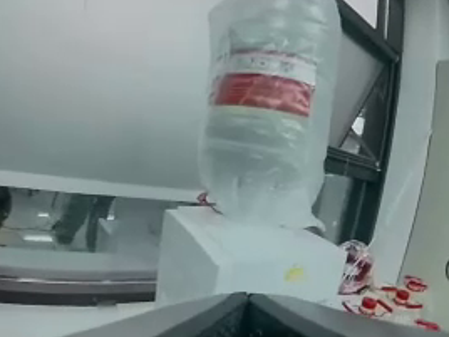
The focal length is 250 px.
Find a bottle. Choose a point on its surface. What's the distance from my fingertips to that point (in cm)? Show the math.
Where the fingertips would meet: at (266, 286), depth ≈ 11.0 cm
Bottle: at (277, 32), depth ≈ 38.5 cm
Forward = object depth − fingertip depth = 38.5 − 11.0 = 27.5 cm
Right of the fingertips ≈ 3.8 cm
Down from the fingertips ≈ -28.0 cm
Total distance = √(forward² + right² + down²) = √(27.5² + 3.8² + (-28.0)²) = 39.4 cm
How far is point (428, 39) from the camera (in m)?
1.397
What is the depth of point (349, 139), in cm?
156.3
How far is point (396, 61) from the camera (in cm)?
155.0
